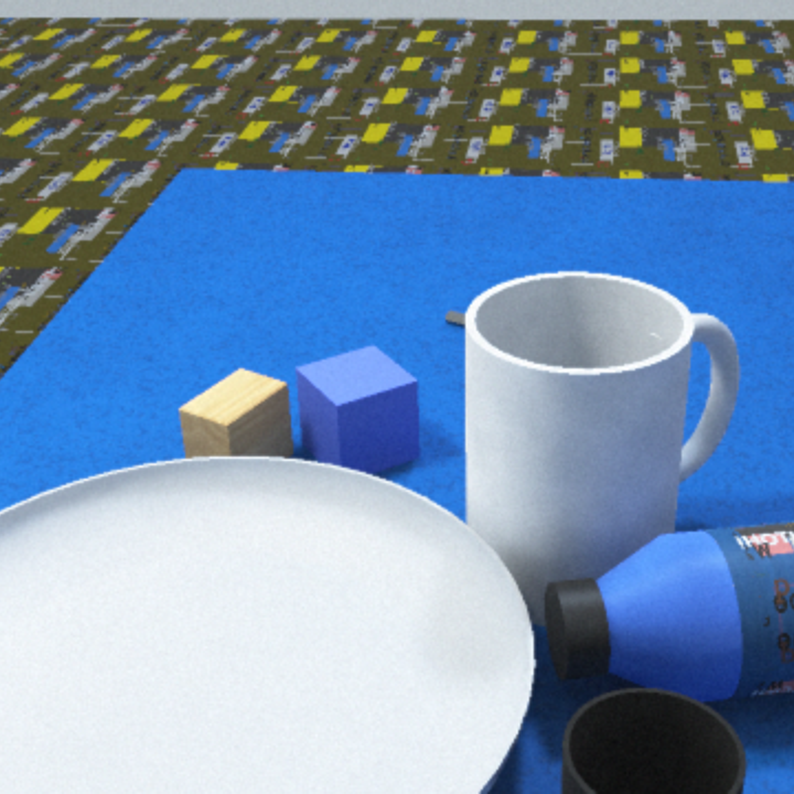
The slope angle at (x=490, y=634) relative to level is 39 degrees.
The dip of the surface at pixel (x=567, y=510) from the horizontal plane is 90 degrees.
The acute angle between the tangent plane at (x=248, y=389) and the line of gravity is 90 degrees.
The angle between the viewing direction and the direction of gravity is 60 degrees.
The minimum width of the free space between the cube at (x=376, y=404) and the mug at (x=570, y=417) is 0.05 metres.
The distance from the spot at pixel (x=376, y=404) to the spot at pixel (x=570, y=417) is 0.13 metres.
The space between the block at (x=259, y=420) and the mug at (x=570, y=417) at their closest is 0.09 metres.
